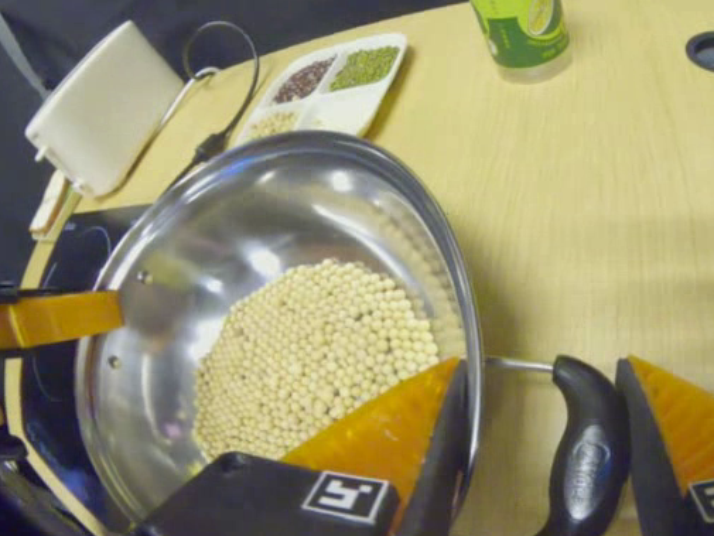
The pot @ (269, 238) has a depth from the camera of 28.4 cm.
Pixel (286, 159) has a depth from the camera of 25.2 cm.
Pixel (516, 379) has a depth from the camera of 20.1 cm.
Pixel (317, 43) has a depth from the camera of 51.1 cm.
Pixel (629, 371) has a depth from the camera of 11.9 cm.
